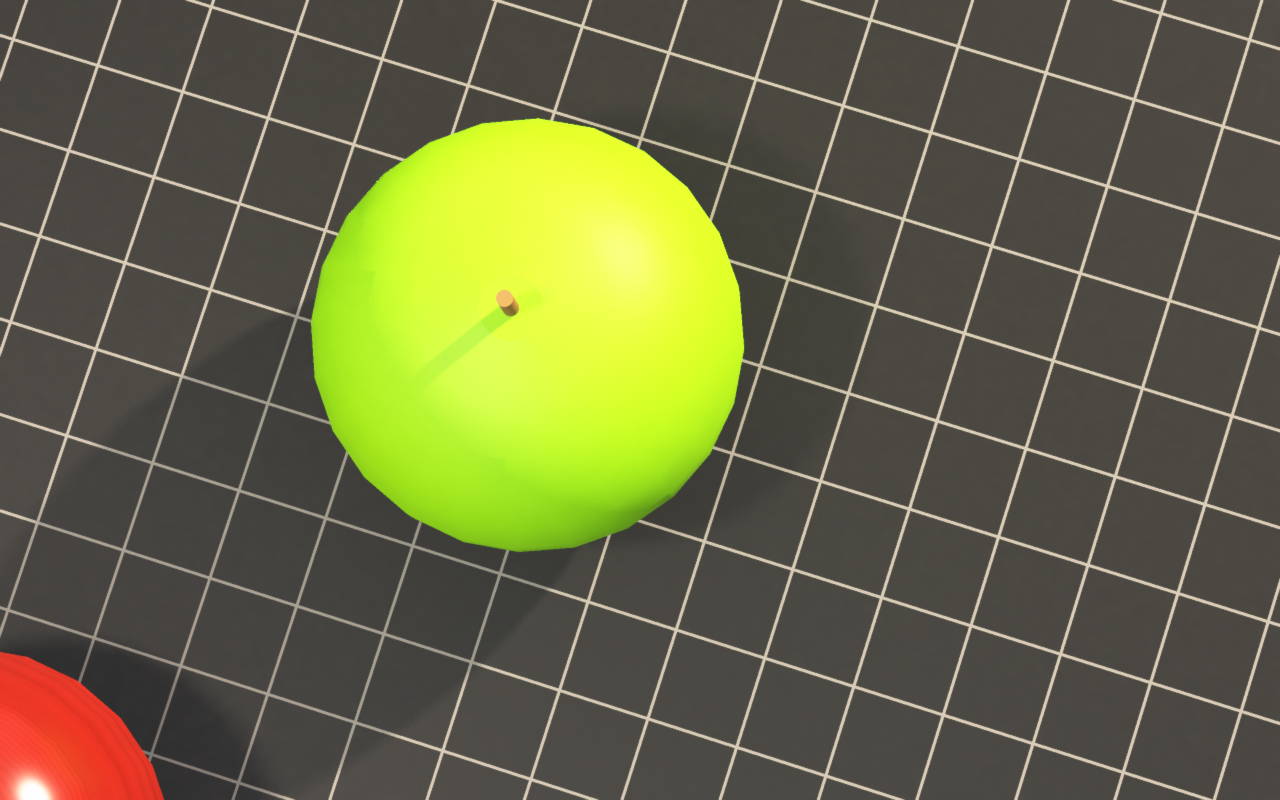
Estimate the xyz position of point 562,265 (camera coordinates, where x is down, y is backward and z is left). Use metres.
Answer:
(-0.020, -0.507, 0.011)

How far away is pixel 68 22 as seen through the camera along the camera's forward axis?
576 mm

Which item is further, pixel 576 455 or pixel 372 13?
pixel 372 13

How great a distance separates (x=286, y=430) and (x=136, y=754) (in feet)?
0.214

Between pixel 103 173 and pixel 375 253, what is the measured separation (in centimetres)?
7.8

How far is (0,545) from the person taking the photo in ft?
1.861

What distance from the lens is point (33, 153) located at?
57.4 centimetres

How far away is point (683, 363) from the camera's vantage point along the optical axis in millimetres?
513

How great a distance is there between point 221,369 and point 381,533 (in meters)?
0.038

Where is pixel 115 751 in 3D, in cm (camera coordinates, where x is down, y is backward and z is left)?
(5.3, -52.2, 7.9)

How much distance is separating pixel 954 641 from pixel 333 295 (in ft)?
0.382

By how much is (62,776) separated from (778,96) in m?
0.161

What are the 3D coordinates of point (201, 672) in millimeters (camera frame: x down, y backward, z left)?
(44, -563, 71)

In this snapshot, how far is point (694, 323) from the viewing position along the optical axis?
20.25 inches

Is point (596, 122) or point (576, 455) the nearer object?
point (576, 455)

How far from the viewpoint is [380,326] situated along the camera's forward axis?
51.1cm

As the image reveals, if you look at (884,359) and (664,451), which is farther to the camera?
(884,359)

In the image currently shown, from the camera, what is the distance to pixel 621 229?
51.1 centimetres

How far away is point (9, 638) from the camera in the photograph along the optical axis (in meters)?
0.565

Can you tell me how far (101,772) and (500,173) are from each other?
10.7cm

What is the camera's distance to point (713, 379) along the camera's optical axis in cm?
52.0
